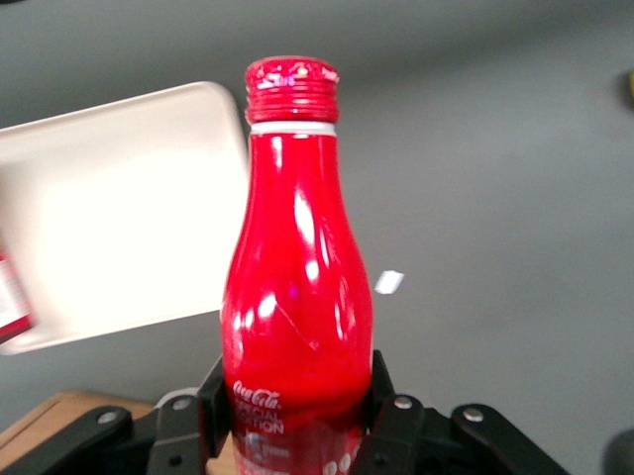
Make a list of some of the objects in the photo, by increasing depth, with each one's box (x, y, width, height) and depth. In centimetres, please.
red and white package: [0, 241, 33, 103]; 44.1 cm
white plastic tray: [0, 83, 248, 271]; 46.6 cm
small white paper piece: [374, 270, 30, 24]; 47.3 cm

